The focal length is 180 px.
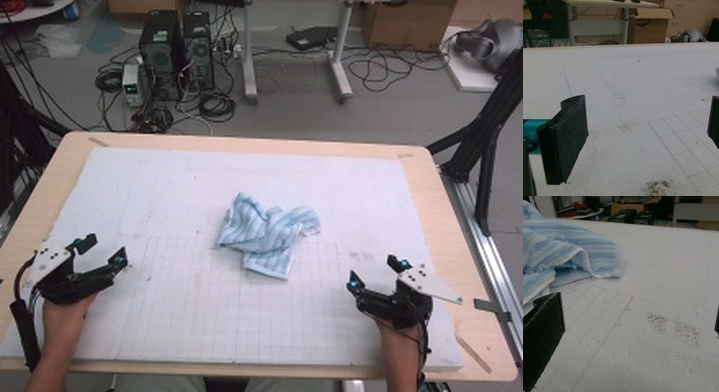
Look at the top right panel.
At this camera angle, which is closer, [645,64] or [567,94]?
[567,94]

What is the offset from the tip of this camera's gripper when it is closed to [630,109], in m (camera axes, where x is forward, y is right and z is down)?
(0.100, -0.005, 0.007)

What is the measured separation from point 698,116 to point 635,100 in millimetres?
81

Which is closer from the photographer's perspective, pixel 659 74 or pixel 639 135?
pixel 639 135

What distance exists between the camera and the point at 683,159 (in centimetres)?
15.5

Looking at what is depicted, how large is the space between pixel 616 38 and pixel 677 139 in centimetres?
229.2

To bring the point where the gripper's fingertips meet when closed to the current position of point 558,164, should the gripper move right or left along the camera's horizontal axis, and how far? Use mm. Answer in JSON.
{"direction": "left", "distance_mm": 40}

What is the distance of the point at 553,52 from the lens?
1.169 feet

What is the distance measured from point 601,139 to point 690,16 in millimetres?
3037

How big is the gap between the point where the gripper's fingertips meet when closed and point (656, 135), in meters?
0.075

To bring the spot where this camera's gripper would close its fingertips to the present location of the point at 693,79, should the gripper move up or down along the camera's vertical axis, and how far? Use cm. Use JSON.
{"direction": "up", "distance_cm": 3.9}

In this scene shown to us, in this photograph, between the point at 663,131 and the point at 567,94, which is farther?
the point at 567,94

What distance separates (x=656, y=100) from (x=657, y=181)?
0.386 feet

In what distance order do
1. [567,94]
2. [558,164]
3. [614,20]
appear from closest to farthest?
[558,164] < [567,94] < [614,20]

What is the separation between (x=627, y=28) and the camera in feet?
6.468

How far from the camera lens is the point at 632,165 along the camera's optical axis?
5.82 inches

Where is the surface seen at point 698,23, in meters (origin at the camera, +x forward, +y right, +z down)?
(2.755, 1.246, -1.195)

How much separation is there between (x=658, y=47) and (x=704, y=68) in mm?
138

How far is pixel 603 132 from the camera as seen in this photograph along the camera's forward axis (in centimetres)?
17.8

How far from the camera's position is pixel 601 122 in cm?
19.2

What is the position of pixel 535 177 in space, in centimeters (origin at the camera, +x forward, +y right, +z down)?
(13.2, -6.2, 5.8)

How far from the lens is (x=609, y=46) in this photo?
1.358 feet

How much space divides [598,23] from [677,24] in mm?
1430

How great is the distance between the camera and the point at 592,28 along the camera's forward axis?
1.896 metres

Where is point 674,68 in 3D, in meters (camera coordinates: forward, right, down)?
(0.332, 0.102, -0.057)

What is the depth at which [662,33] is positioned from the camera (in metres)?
2.517

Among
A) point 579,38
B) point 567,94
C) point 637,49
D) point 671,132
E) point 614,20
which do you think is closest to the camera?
point 671,132
